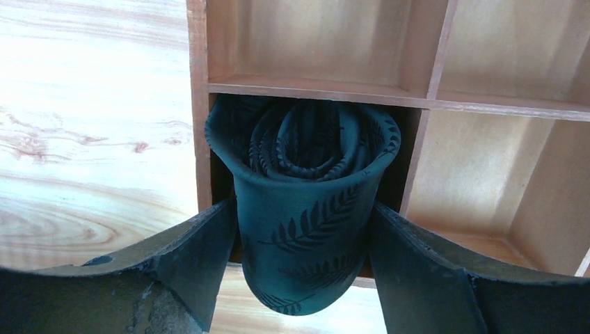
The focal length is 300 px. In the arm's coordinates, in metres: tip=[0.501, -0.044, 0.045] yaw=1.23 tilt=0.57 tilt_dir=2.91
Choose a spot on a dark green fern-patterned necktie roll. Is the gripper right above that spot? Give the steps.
Dark green fern-patterned necktie roll: at (306, 151)
Going straight down, the gripper lands at: (297, 204)
Error right in the image ≈ 0.004 m
Error up in the image ≈ 0.030 m
Image right, in the arm's axes = (cos(yaw), sin(yaw)) = (cos(1.23), sin(1.23)) = (0.334, 0.942)
Image up, in the arm's axes = (-sin(yaw), cos(yaw)) = (-0.942, 0.334)
Move = error right × image right + error up × image up = 0.004 × (0.334, 0.942) + 0.030 × (-0.942, 0.334) = (-0.027, 0.014) m
Goal = tip + move = (0.501, -0.044) + (-0.027, 0.014) = (0.474, -0.030) m
Length of the move = √((-0.027)² + 0.014²) = 0.030 m
Lined up (within 0.02 m)? 0.030 ≥ 0.02, so no
